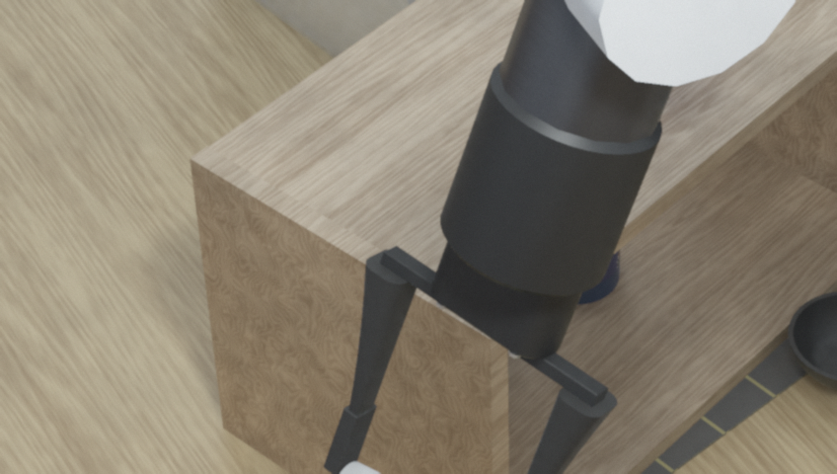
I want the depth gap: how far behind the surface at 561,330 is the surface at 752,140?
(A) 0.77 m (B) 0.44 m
(A) 0.77 m
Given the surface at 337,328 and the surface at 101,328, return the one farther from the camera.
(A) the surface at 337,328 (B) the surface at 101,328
(B) the surface at 101,328
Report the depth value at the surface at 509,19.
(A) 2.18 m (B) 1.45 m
(B) 1.45 m
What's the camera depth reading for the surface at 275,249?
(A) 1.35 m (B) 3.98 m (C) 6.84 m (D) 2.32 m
(A) 1.35 m
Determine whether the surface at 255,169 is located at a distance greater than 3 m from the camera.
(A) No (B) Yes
(A) No
